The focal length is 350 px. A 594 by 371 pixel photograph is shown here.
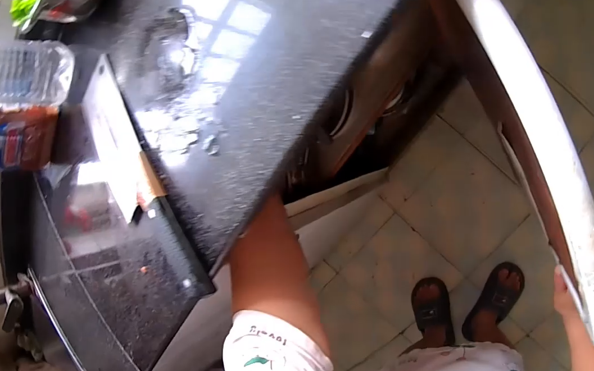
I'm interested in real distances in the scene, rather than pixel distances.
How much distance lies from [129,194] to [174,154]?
78mm

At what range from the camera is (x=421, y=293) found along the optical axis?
3.049 feet

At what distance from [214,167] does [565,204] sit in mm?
253

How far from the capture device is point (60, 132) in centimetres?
42.4

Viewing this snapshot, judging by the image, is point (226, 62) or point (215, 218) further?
point (215, 218)

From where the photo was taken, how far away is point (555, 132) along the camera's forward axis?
170mm

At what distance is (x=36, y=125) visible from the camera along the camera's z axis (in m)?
0.377

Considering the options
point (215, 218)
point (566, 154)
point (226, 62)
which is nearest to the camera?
point (566, 154)

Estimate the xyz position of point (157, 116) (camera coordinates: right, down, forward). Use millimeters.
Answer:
(-126, -59, 288)

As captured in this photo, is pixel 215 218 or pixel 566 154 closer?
pixel 566 154

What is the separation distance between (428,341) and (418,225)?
363 millimetres

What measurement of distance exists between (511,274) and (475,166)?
0.330 meters

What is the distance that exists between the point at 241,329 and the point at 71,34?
0.470m

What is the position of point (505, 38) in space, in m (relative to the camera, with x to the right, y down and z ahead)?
(0.131, -0.091, 0.174)

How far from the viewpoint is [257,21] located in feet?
0.736

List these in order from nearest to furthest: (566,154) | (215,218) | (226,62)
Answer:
(566,154)
(226,62)
(215,218)

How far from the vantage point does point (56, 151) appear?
0.441 meters

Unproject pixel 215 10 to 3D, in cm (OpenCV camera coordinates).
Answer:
(-6.8, -13.6, 24.3)

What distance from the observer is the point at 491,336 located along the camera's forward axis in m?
0.749

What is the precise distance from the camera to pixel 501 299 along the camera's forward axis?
2.589 ft

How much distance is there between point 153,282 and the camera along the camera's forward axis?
13.04 inches

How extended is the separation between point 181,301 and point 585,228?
34.0 centimetres
